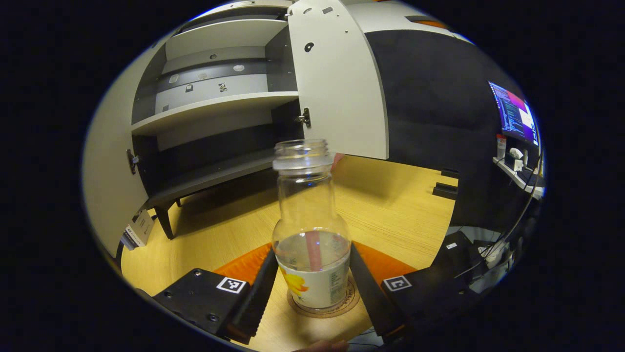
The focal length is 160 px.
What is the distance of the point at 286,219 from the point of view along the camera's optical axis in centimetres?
10.5

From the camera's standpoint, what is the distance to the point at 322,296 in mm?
102

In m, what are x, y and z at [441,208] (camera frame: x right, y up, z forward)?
(0.343, -0.090, 0.298)

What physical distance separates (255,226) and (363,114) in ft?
1.210

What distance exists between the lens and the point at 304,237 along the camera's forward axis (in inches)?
3.91

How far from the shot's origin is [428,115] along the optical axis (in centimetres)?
87.2

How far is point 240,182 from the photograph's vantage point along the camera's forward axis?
25.36 inches

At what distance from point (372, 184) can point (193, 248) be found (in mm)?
557

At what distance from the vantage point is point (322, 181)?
98mm

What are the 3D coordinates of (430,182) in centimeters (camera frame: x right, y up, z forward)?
(41.1, -1.8, 42.6)

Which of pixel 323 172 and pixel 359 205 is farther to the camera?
pixel 359 205

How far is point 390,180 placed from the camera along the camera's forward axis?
0.484 m

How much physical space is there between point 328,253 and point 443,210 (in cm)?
38.0

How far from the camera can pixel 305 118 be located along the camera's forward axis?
38.7cm

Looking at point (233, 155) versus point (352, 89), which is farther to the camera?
point (233, 155)

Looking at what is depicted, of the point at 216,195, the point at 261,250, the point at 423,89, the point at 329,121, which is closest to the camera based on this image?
the point at 261,250

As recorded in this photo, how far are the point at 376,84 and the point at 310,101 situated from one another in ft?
0.632

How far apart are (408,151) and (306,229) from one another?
1154mm

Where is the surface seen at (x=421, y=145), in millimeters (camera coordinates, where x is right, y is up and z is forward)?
(891, 298, 1010)

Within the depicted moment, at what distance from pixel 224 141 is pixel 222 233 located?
373 mm

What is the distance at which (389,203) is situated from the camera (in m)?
0.370

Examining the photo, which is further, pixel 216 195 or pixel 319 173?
pixel 216 195

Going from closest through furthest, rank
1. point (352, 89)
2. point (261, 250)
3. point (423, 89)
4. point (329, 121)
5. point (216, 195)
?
1. point (261, 250)
2. point (352, 89)
3. point (329, 121)
4. point (216, 195)
5. point (423, 89)
